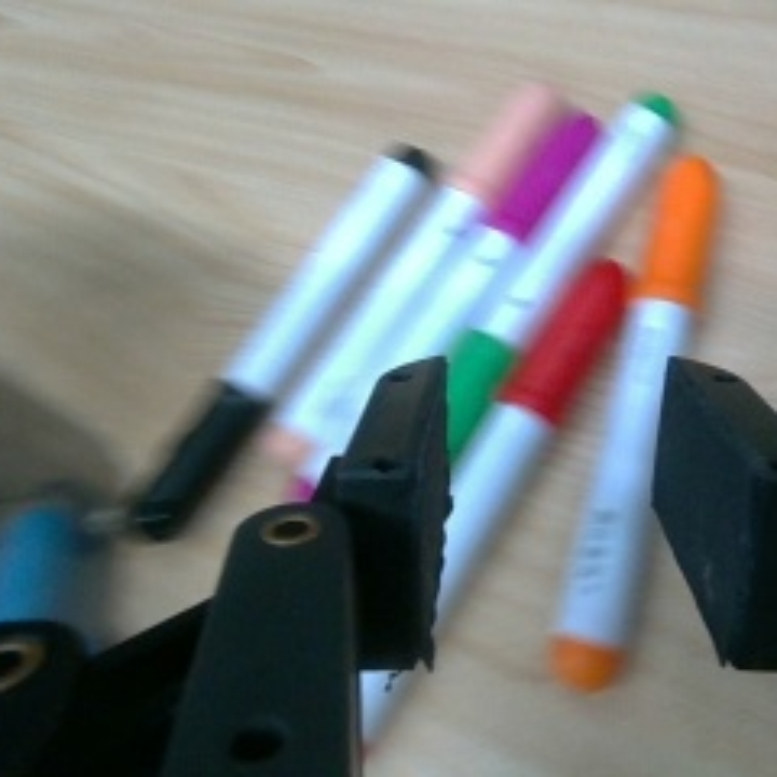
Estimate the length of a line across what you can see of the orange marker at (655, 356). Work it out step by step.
True size ≈ 13.1 cm
Edge pixels: (579, 686), (701, 160)
Size in the image = √((701 - 579)² + (686 - 160)²) = 540 px
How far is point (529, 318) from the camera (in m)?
0.18
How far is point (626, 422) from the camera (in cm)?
15.9
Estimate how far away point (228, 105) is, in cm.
26.1
